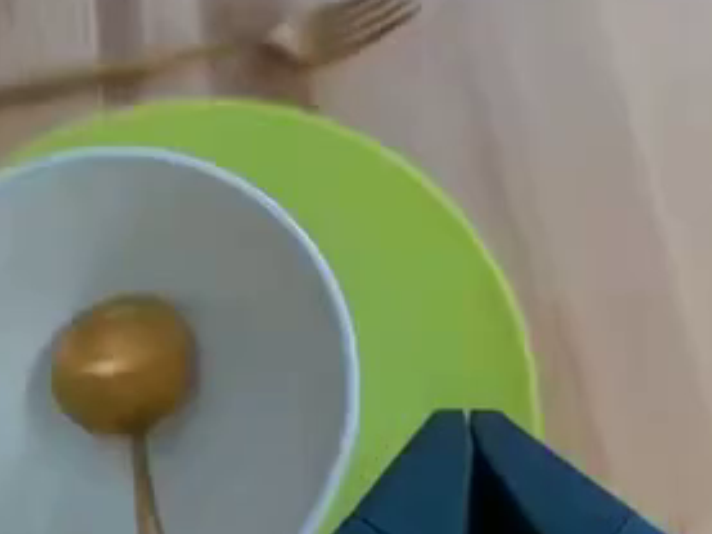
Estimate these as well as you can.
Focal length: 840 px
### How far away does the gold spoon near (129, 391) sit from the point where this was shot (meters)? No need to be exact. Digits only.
0.30

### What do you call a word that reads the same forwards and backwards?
A word that reads the same both ways is called a palindrome.

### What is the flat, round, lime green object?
It is a plate.

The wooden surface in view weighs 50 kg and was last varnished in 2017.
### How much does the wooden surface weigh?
50 kg

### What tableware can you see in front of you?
A bowl, a plate, a spoon and a fork.

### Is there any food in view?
No, there is no food in view.

